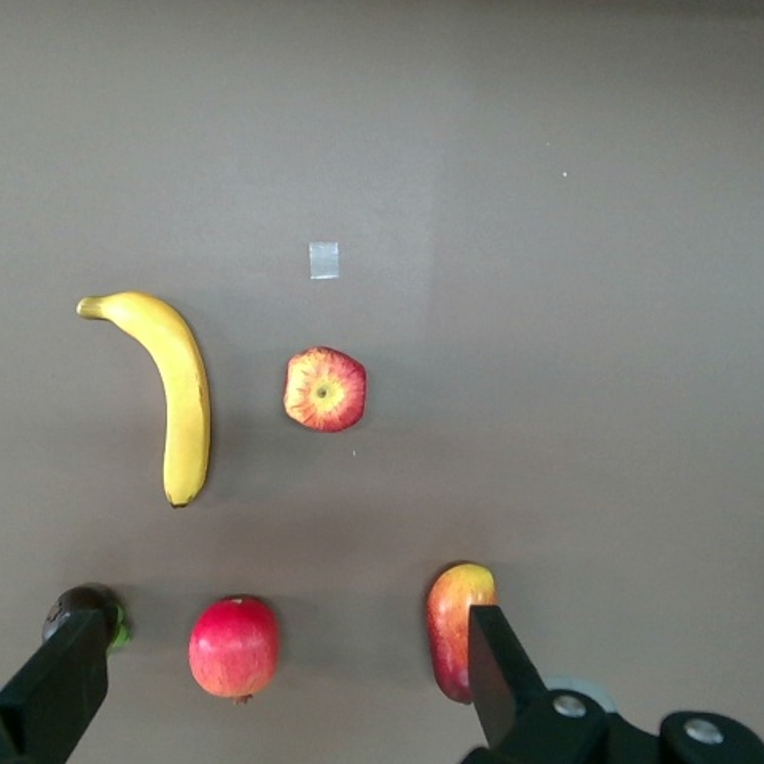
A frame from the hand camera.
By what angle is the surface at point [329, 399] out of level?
6 deg
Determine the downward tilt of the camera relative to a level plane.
81 deg
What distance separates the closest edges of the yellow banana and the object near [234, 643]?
8.7 cm
